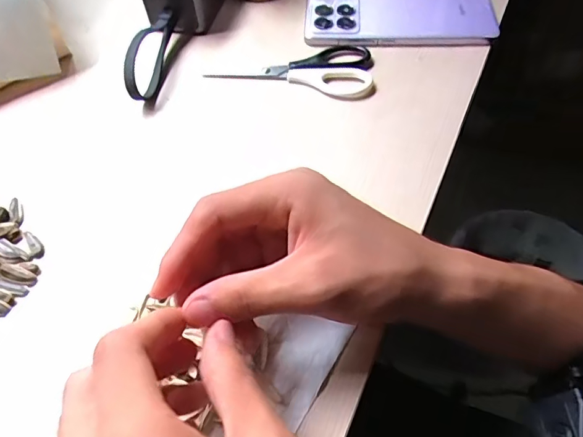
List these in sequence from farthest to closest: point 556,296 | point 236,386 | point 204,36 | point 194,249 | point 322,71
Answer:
point 204,36 → point 322,71 → point 556,296 → point 194,249 → point 236,386

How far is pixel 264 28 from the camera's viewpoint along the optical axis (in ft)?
1.31

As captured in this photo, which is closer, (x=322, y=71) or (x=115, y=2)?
(x=322, y=71)

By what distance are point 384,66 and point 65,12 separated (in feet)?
1.00

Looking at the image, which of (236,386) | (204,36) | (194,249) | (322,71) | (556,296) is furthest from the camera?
(204,36)

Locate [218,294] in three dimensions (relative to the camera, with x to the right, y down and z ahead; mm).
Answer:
(-31, 32, 197)

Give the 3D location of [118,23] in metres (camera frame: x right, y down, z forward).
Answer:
(-0.156, -0.176, 0.415)

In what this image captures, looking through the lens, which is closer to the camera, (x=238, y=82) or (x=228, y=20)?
(x=238, y=82)

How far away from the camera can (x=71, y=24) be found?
0.42 metres

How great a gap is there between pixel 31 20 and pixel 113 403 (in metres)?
0.33

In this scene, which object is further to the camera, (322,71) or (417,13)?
(417,13)

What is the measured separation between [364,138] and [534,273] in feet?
0.59

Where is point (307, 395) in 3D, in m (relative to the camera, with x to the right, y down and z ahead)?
(0.008, 0.088, 0.227)

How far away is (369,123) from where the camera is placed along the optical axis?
0.36 m

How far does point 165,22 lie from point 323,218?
27.1cm

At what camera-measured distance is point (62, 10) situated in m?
0.44

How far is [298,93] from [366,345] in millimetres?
206

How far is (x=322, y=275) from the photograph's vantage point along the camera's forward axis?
0.19 metres

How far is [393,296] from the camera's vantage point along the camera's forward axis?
19.9cm

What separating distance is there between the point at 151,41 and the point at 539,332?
0.36 m

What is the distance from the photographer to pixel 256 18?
40.4cm

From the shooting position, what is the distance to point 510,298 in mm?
221

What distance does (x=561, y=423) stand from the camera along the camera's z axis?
223 mm
